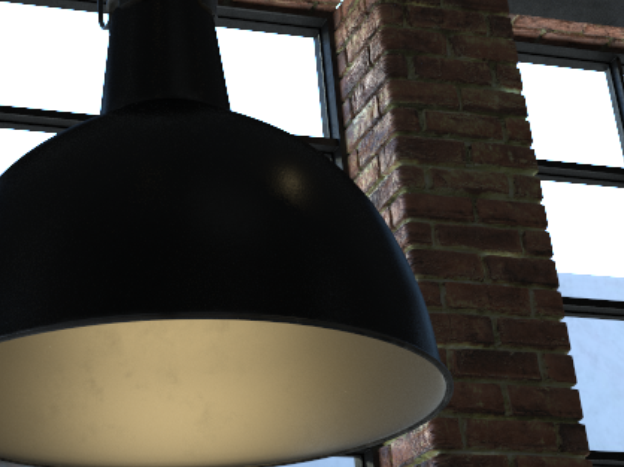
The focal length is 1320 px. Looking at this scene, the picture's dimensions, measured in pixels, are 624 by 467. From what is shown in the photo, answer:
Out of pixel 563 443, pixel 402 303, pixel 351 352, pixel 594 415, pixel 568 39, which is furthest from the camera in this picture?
pixel 568 39

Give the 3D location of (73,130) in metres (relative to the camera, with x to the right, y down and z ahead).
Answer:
(-0.23, -0.10, 1.23)

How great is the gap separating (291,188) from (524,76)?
2.25 m

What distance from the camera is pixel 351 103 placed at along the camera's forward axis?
2994mm

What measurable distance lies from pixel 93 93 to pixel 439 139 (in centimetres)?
75

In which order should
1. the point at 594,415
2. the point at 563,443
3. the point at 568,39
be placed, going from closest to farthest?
the point at 563,443 < the point at 594,415 < the point at 568,39

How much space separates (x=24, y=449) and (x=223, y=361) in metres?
0.25

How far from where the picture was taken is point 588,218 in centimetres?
321

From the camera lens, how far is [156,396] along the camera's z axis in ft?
5.06

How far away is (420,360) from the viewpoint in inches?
53.8

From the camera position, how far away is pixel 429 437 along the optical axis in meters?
2.52

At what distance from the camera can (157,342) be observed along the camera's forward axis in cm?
155

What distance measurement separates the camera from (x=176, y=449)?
60.2 inches

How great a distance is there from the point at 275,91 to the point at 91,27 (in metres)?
0.45

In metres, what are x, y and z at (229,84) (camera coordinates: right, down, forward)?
(-0.19, -0.34, 3.00)

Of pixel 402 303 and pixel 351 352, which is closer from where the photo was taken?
pixel 402 303

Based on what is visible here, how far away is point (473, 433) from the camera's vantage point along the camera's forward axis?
2.54 metres

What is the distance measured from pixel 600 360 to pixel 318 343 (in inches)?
66.1

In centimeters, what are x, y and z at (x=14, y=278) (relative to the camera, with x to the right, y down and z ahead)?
(-25, 4, 110)

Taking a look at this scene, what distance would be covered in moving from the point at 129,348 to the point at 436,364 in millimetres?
468

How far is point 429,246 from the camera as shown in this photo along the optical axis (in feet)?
8.79
